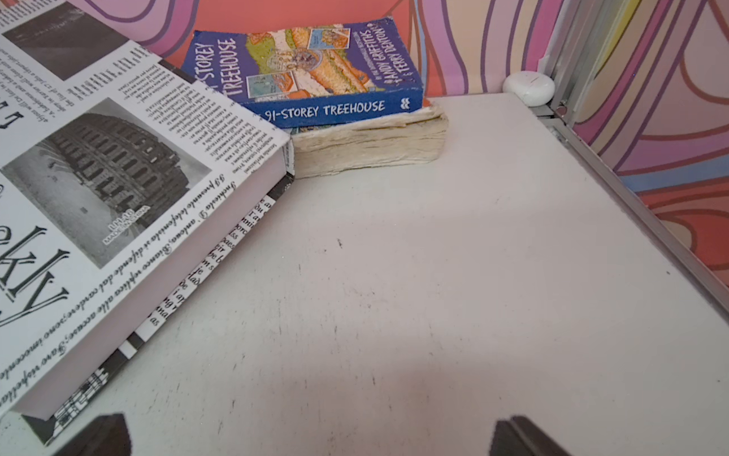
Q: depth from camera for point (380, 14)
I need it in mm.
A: 386 mm
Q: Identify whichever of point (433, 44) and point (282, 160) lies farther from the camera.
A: point (433, 44)
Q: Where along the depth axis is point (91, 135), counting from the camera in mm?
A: 203 mm
